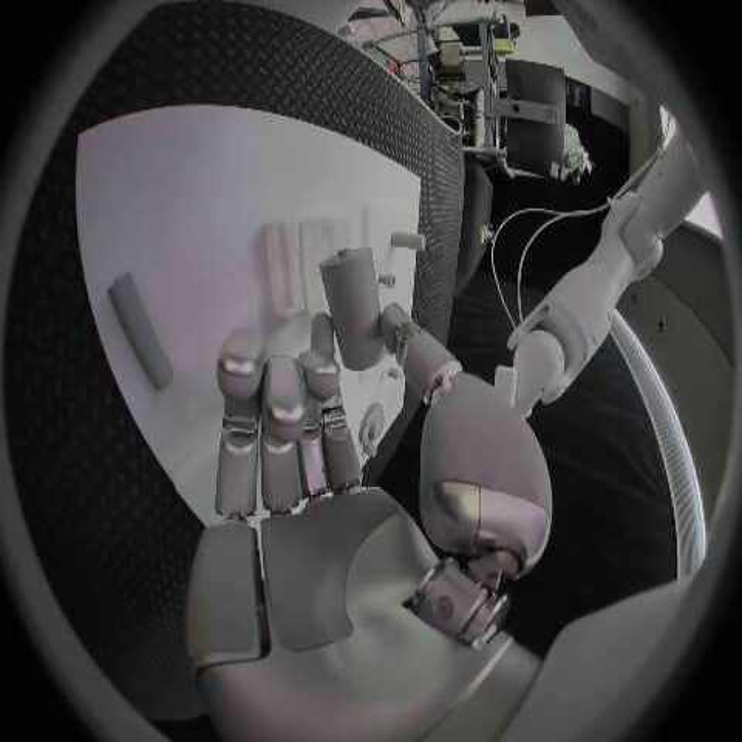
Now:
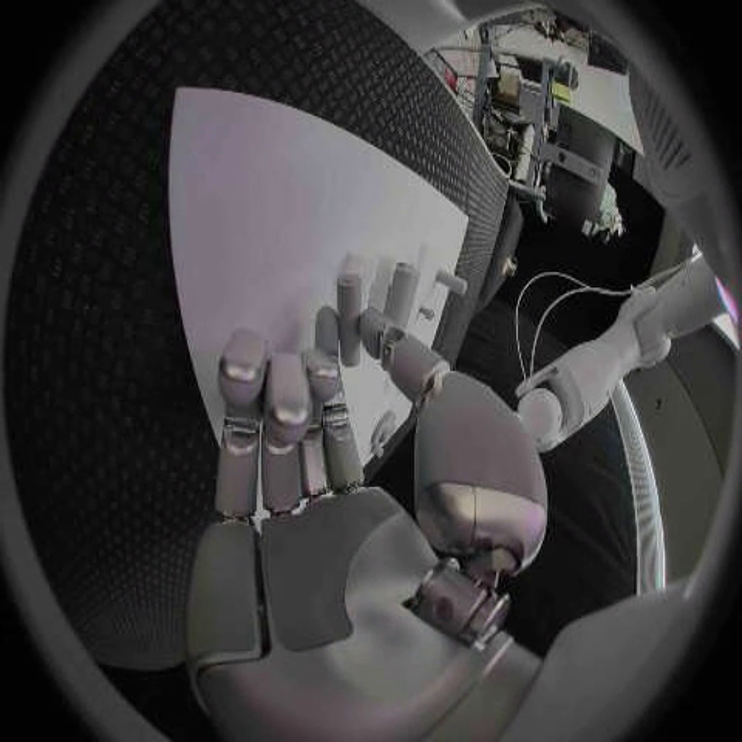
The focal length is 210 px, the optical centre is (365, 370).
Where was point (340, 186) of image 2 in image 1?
[245, 159]
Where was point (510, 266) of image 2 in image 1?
[488, 234]
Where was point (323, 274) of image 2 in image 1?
[243, 253]
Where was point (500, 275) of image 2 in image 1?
[479, 245]
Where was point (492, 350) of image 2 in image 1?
[485, 322]
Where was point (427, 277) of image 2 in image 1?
[383, 243]
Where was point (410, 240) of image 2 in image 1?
[349, 204]
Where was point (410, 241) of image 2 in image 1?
[349, 205]
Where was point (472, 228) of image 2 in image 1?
[432, 191]
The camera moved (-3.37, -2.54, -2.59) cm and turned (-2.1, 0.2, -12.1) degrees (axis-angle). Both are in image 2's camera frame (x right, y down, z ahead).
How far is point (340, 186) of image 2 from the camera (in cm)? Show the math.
Match in image 1: (245, 159)
Lens distortion: too large to triangulate
Depth ≈ 11.0 cm
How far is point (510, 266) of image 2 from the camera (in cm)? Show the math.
Match in image 1: (488, 234)
Lens distortion: too large to triangulate
Depth ≈ 137.8 cm
